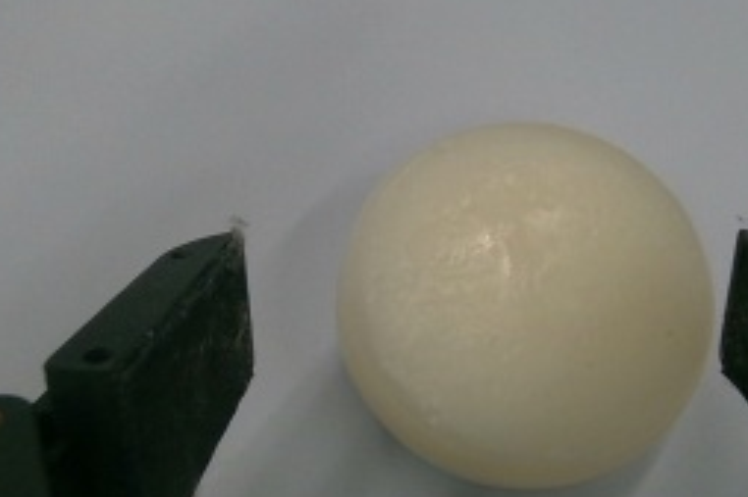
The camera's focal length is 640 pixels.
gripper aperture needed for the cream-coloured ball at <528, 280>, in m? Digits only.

0.061

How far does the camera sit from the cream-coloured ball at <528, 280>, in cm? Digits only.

10.4

